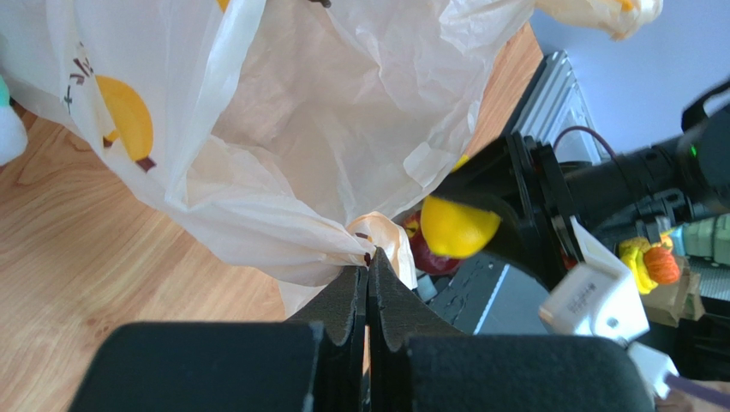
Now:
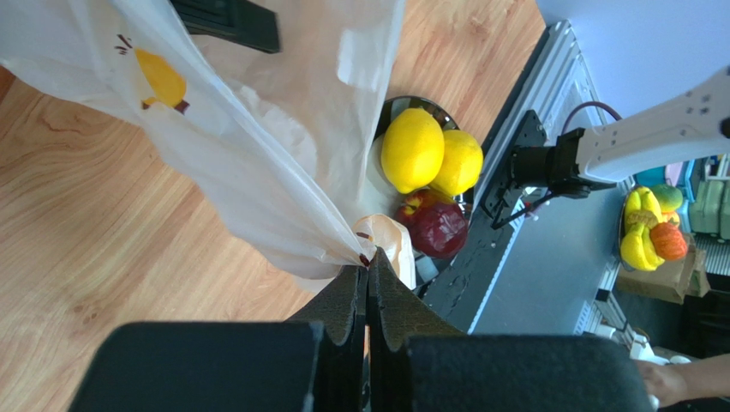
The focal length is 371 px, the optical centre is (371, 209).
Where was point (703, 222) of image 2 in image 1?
[697, 246]
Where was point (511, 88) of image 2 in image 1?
[509, 115]
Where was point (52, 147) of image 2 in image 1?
[76, 166]
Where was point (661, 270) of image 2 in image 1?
[656, 294]
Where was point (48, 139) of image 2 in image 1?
[73, 159]
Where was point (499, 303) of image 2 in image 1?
[495, 323]
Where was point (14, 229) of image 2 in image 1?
[36, 244]
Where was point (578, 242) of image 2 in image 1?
hidden
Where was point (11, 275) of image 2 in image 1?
[31, 288]
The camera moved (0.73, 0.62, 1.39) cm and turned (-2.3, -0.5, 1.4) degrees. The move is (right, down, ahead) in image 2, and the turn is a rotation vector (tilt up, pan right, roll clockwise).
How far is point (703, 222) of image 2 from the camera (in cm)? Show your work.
In image 1: (697, 246)
Lens distortion: small
Without the rotation = (697, 246) rotated by (2.3, 0.5, -1.4) degrees = (702, 223)
Parallax in x = 702 - 703 = -1 px, too small to triangulate
Estimated depth ~ 339.9 cm
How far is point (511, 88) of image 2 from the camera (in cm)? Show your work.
In image 1: (509, 115)
Lens distortion: small
Without the rotation = (509, 115) rotated by (2.3, 0.5, -1.4) degrees = (512, 95)
Parallax in y = 95 - 88 = 7 px, too small to triangulate
Estimated depth ~ 58.4 cm
